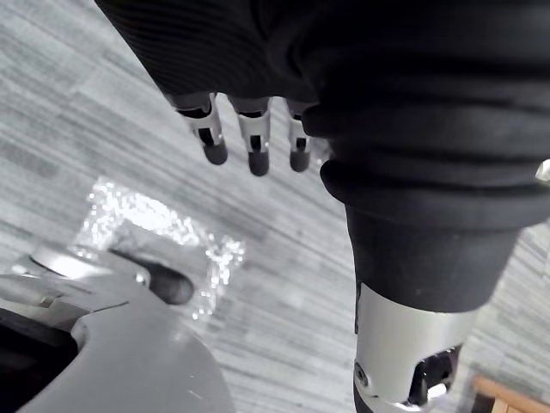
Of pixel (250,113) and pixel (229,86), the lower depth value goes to pixel (229,86).
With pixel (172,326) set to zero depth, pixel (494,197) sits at -4.3 in.
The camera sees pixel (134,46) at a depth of 3.1 in.
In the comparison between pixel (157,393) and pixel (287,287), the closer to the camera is pixel (157,393).
